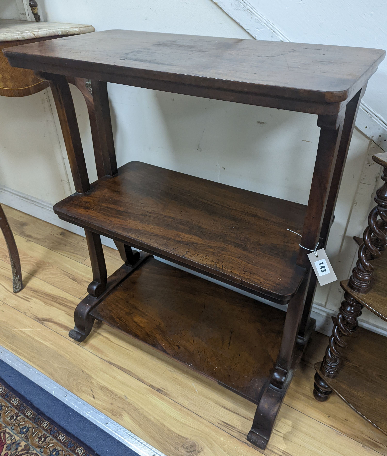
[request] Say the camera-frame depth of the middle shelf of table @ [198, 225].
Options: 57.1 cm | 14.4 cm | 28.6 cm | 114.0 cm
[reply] 114.0 cm
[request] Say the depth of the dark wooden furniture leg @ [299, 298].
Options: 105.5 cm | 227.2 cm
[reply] 105.5 cm
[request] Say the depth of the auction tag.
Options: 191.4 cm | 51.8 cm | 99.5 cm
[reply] 99.5 cm
